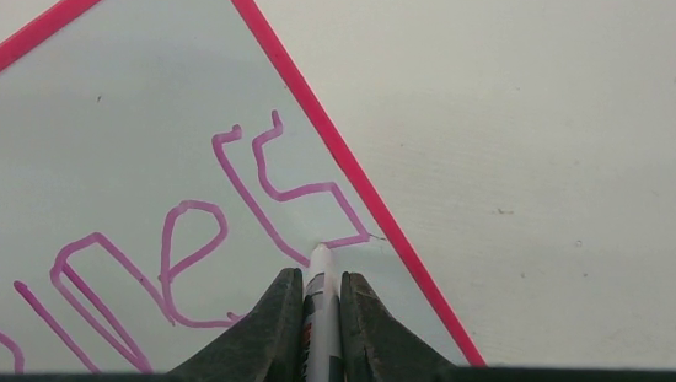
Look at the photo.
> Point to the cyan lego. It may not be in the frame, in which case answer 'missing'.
missing
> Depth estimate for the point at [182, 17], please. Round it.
roughly 16 cm
